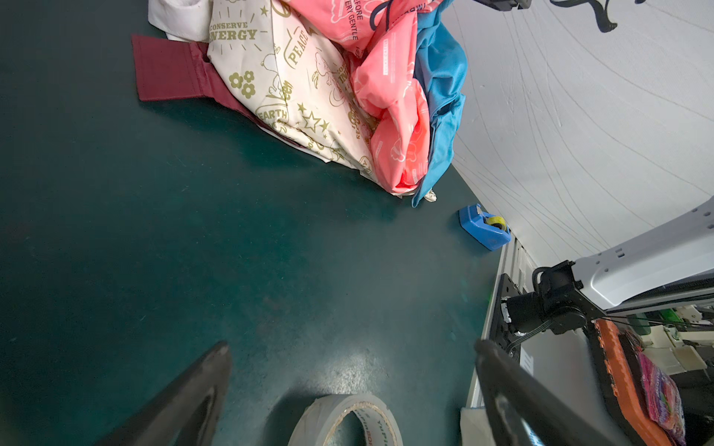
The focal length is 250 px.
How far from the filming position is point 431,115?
0.360 m

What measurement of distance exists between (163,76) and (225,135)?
81 millimetres

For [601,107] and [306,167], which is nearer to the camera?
[306,167]

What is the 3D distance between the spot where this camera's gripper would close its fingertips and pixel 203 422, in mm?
51

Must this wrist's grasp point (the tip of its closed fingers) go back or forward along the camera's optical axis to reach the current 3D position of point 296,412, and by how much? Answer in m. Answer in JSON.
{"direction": "forward", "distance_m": 0.128}

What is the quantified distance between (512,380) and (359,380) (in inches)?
9.15

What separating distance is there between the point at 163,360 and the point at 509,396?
0.735ft

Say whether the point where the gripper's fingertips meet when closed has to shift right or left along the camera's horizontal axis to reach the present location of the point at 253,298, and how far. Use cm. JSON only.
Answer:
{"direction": "left", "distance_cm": 9.6}

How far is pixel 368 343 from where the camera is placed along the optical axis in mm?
296

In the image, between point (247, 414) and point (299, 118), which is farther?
point (299, 118)

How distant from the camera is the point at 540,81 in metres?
0.562

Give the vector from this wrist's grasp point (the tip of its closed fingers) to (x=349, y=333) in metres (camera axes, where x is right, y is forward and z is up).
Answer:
(-0.004, 0.194, -0.073)

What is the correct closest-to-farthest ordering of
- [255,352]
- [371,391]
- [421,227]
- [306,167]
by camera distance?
1. [255,352]
2. [371,391]
3. [306,167]
4. [421,227]

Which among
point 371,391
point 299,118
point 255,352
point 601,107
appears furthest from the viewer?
point 601,107

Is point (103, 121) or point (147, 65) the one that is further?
point (147, 65)

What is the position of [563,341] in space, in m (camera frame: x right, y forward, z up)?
(0.521, 0.621, -0.287)

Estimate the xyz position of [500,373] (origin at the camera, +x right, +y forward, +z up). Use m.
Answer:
(0.047, 0.080, -0.047)

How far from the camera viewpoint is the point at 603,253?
38.7cm

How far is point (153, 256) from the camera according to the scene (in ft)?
0.685

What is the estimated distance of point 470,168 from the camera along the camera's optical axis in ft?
2.362

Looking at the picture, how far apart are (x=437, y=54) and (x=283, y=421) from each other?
17.58 inches

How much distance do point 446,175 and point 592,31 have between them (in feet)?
1.196

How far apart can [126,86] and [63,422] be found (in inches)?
10.61

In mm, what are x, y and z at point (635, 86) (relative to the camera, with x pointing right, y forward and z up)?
(545, 482, 238)

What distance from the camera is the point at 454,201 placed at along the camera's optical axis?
2.001 feet

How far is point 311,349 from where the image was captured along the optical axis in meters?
0.254

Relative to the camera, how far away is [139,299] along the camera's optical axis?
7.57 inches
